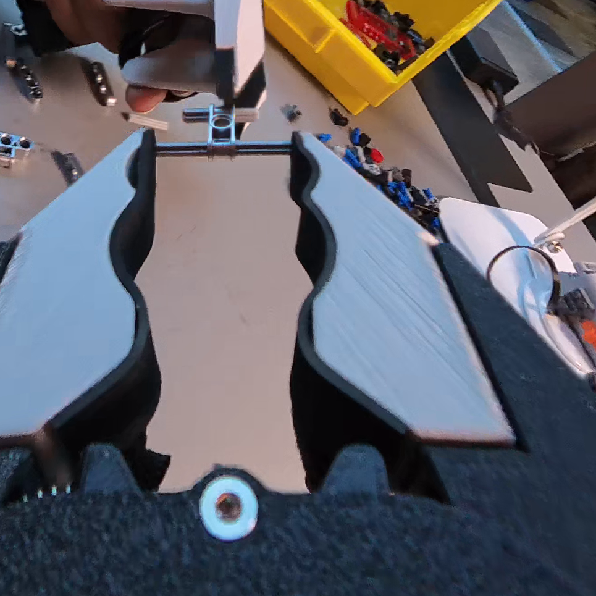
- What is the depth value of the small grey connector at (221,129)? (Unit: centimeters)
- 14 cm
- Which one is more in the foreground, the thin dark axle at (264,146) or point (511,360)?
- point (511,360)
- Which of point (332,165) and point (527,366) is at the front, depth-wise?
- point (527,366)
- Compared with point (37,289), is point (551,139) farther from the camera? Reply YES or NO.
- YES
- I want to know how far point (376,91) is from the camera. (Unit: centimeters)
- 36 cm
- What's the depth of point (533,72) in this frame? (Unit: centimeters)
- 343 cm
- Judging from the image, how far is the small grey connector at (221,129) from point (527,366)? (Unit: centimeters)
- 10 cm
